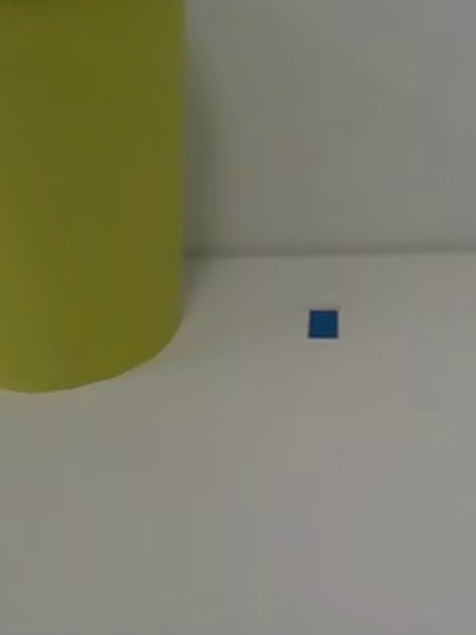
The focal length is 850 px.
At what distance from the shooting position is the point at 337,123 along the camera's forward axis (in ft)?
1.923

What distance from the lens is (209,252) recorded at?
2.102 ft

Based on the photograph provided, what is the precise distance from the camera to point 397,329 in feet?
1.761

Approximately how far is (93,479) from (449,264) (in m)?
0.317

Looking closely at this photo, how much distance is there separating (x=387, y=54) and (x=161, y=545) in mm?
357

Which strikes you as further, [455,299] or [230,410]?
[455,299]

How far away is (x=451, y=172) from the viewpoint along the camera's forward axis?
0.600m

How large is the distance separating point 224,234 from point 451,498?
0.300 meters

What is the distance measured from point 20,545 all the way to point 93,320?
0.140m

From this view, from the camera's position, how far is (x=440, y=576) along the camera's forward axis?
356mm

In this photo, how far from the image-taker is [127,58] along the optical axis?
1.348ft

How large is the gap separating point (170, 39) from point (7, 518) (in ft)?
0.834

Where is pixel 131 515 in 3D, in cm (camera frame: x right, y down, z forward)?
(-5.0, 9.3, 39.7)

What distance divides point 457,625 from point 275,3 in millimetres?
396

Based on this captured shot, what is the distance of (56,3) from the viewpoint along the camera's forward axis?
0.373 m

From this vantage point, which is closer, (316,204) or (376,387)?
(376,387)

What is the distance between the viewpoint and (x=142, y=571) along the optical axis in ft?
1.201

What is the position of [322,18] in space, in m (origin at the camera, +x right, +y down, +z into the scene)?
(0.055, -0.196, 0.551)

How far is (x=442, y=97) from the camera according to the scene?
57.4cm

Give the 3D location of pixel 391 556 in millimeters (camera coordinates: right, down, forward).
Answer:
(67, 104, 367)

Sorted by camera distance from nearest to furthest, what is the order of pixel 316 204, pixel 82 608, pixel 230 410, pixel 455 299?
pixel 82 608 < pixel 230 410 < pixel 455 299 < pixel 316 204

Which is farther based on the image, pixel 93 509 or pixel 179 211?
pixel 179 211

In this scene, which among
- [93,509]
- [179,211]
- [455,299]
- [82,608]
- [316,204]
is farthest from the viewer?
[316,204]
